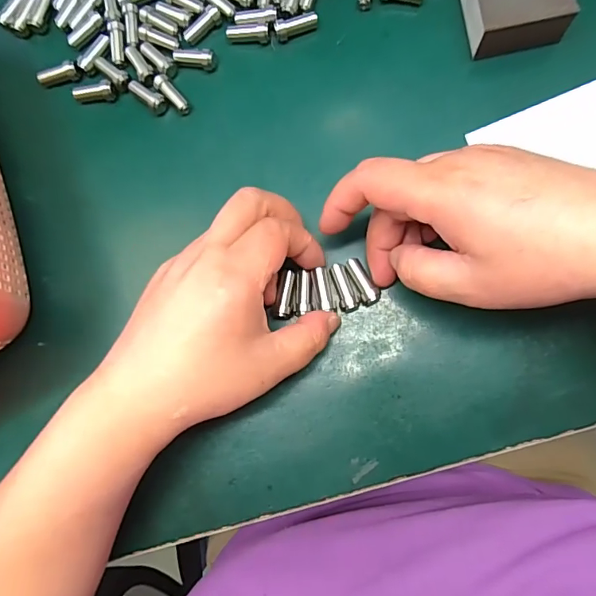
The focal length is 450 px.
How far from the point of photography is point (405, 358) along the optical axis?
0.820 ft

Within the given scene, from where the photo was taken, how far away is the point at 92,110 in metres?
0.295

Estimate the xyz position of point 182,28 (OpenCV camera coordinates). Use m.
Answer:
(-0.073, -0.170, 0.287)

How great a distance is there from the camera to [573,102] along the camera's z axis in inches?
10.21

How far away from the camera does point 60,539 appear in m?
0.203

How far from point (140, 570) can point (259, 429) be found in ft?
0.832

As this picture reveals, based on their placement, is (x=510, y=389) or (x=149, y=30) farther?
(x=149, y=30)

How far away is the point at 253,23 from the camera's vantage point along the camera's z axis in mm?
279

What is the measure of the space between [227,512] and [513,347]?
0.591 feet

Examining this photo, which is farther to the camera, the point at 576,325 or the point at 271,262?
the point at 576,325

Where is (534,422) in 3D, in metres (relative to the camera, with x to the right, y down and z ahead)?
(0.126, 0.066, 0.241)

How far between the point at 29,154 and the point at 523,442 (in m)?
0.340

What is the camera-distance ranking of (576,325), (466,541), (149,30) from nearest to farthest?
(466,541)
(576,325)
(149,30)

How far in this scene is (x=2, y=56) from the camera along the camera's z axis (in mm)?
306

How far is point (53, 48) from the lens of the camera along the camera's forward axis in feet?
1.010

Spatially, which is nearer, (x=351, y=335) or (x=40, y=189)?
(x=351, y=335)

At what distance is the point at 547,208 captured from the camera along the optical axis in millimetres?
170

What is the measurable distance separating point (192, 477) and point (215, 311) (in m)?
0.112

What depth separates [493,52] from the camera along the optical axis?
263 mm

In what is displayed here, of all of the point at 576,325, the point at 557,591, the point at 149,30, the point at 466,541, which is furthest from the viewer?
the point at 149,30

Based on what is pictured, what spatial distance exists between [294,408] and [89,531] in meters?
0.114

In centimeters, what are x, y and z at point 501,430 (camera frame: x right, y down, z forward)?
(10.8, 7.1, 24.1)

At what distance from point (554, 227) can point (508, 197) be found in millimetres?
20
